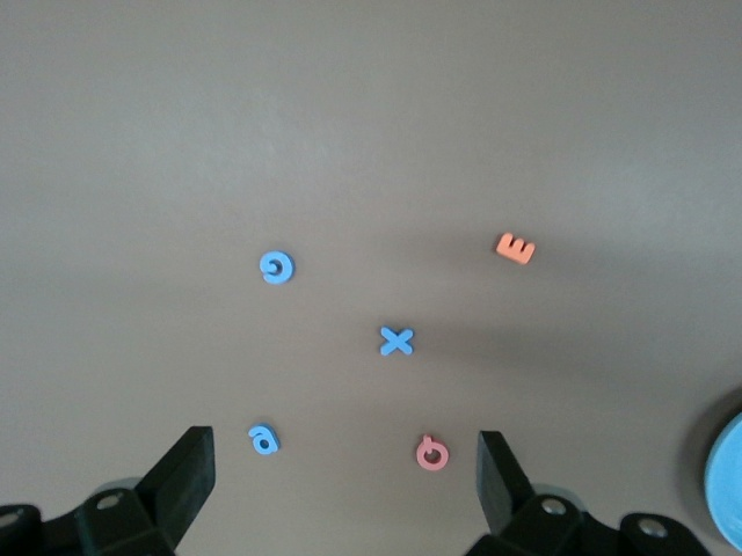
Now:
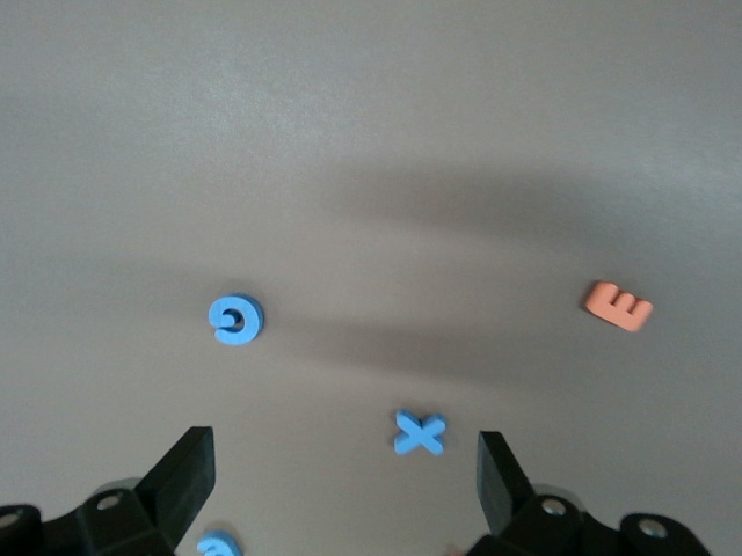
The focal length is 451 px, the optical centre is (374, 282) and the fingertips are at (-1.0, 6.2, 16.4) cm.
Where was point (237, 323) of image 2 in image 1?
[278, 269]
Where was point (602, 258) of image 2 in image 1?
[502, 218]
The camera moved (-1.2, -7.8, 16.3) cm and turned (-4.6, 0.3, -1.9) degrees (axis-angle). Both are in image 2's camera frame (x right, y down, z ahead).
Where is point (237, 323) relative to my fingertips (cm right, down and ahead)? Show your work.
Same point in image 1: (278, 269)
Lens distortion: small
Without the rotation = (278, 269) rotated by (4.6, -0.3, 1.9) degrees = (276, 229)
Shift in y = 229 - 323 = -94 px
Pixels from centre = 229 - 282 = -53 px
Depth = (focal length · move down - pixels from centre · move ahead) / shift = (451 · (-7.8) - (-53) · 16.3) / (-94) = (-3517.8 - (-863.9)) / (-94) = -2653.9 / (-94) = 28.2 cm
Right of the camera = (x - centre x) · depth / focal length = (237 - 374) · 28.2 / 451 = -8.6 cm
Down from the camera = (y - centre y) · depth / focal length = (323 - 282) · 28.2 / 451 = 2.6 cm
Offset = (right, down, depth) - fingertips = (-8.6, 2.6, 28.2) - (-1.0, 6.2, 16.4) = (-7.6, -3.6, 11.8) cm
Would closing now pinch that exact spot? no
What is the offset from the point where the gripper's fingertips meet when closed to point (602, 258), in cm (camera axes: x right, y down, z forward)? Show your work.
Same point in image 1: (502, 218)
Lens distortion: small
Without the rotation = (502, 218) rotated by (4.6, -0.3, 1.9) degrees = (504, 185)
Shift in x = 504 - 602 = -98 px
Pixels from centre = 504 - 374 = 130 px
Depth = (focal length · move right - pixels from centre · move ahead) / shift = (451 · (-1.2) - 130 · 16.3) / (-98) = (-541.2 - 2119) / (-98) = -2660.2 / (-98) = 27.1 cm
Right of the camera = (x - centre x) · depth / focal length = (602 - 374) · 27.1 / 451 = 13.7 cm
Down from the camera = (y - centre y) · depth / focal length = (258 - 282) · 27.1 / 451 = -1.4 cm
Offset = (right, down, depth) - fingertips = (13.7, -1.4, 27.1) - (-1.0, 6.2, 16.4) = (14.7, -7.6, 10.7) cm
Would closing now pinch that exact spot? no
